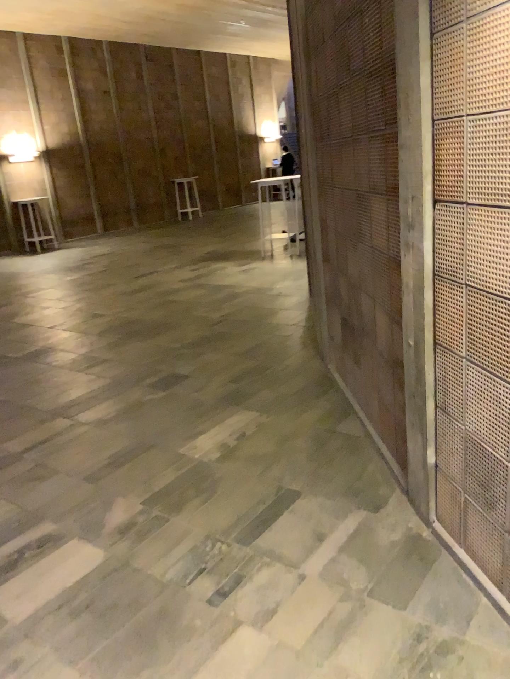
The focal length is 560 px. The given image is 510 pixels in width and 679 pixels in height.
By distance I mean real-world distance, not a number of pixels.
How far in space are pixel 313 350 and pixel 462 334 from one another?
263 cm

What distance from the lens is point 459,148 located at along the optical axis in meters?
1.68

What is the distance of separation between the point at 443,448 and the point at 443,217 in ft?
2.71

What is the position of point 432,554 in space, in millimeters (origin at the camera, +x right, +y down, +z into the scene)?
(682, 847, 2148)

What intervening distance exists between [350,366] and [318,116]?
147cm

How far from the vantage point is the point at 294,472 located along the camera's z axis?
2832 millimetres

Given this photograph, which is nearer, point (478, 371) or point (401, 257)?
point (478, 371)

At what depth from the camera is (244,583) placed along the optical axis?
6.99 ft

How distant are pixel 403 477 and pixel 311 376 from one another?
1577 millimetres

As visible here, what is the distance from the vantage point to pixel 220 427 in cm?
341

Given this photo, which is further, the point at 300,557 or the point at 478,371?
the point at 300,557

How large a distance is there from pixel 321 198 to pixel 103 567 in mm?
2343

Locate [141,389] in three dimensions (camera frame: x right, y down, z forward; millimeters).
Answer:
(-824, 422, 4113)

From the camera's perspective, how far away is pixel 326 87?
303cm

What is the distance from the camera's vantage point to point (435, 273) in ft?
6.28

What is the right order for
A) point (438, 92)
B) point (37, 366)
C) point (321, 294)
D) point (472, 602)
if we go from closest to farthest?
point (438, 92) < point (472, 602) < point (321, 294) < point (37, 366)

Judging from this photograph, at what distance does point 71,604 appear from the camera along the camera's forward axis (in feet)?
6.95

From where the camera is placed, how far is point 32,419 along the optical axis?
3848mm

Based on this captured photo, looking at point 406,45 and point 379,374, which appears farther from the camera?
point 379,374

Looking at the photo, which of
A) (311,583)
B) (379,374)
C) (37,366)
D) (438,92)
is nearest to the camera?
(438,92)

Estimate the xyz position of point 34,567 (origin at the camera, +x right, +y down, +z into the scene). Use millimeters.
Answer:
(-911, 980, 2346)

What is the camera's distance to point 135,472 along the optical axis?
9.85 ft

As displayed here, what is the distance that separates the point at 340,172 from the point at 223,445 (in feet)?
5.32
